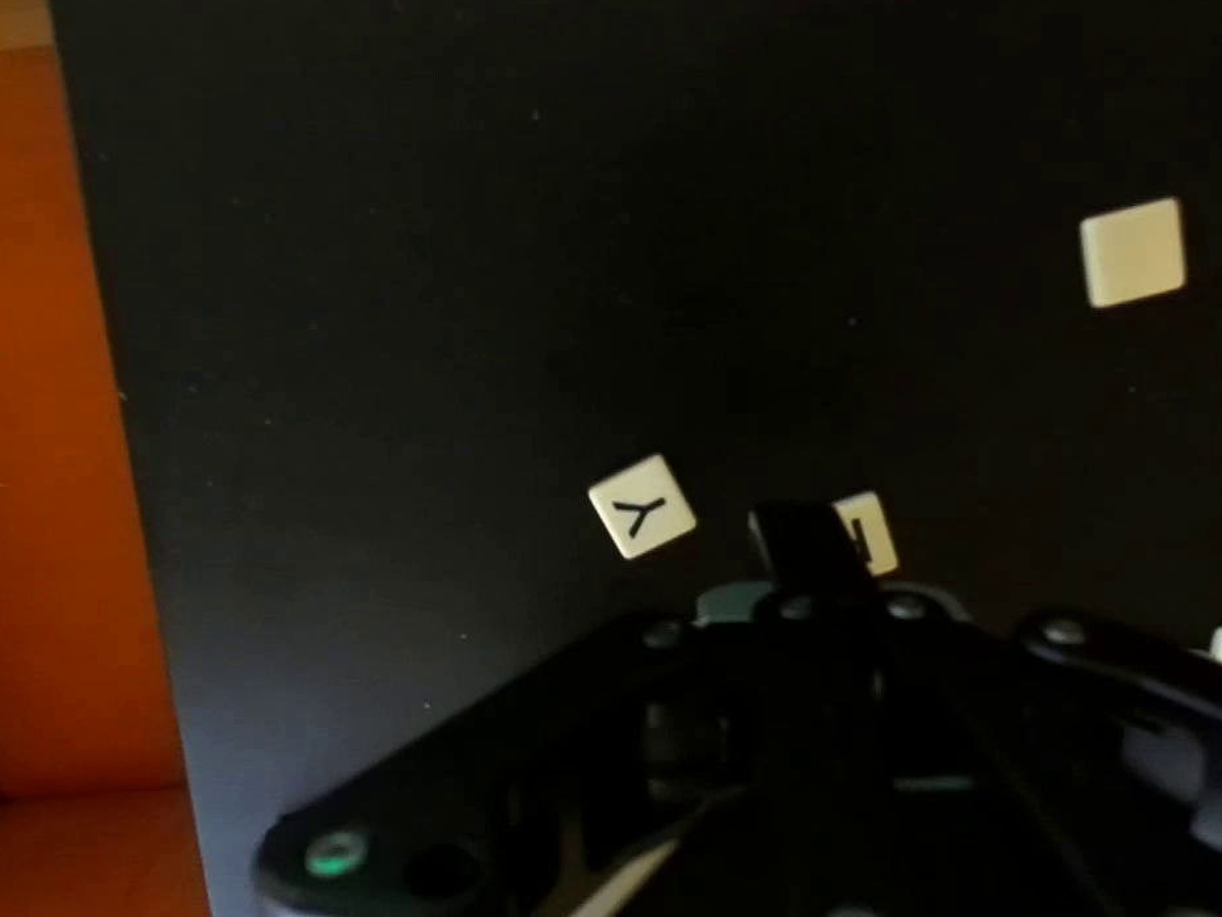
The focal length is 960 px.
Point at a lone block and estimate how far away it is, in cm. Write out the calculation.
Location: (1133, 252)
Opposite edges: (1083, 264), (1184, 242)
Apparent size = √((1184 − 1083)² + (264 − 242)²) = 103 px
Physical size ≈ 2.1 cm
Depth = focal length × physical size / apparent size = 960 × 2.1 / 103 = 19.6 cm
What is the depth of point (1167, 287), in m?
0.20
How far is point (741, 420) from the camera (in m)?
0.22
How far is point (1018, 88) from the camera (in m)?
0.20
